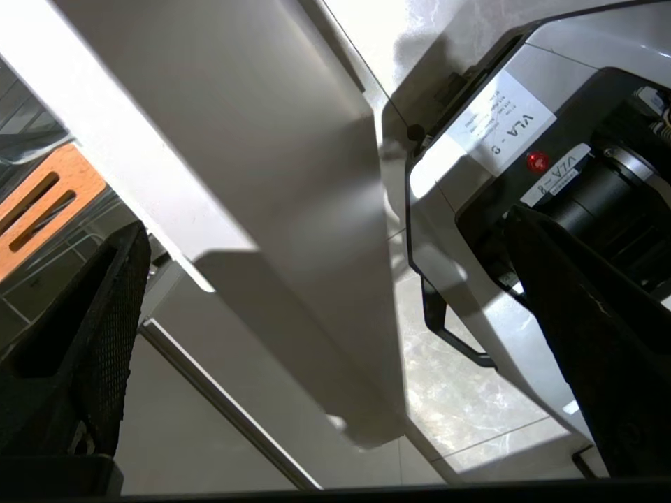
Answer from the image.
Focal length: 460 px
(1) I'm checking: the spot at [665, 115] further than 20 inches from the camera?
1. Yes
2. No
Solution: 1. Yes
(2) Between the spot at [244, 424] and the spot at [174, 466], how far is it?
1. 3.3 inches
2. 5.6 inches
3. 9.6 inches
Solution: 2. 5.6 inches
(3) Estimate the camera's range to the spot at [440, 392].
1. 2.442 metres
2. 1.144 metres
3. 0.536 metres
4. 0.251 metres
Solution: 2. 1.144 metres
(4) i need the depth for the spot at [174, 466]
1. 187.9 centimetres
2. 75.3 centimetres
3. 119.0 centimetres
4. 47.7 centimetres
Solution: 4. 47.7 centimetres
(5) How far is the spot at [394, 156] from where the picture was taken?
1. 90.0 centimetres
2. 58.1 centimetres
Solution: 1. 90.0 centimetres
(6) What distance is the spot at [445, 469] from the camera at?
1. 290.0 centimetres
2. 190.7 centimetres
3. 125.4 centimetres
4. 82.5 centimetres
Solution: 3. 125.4 centimetres
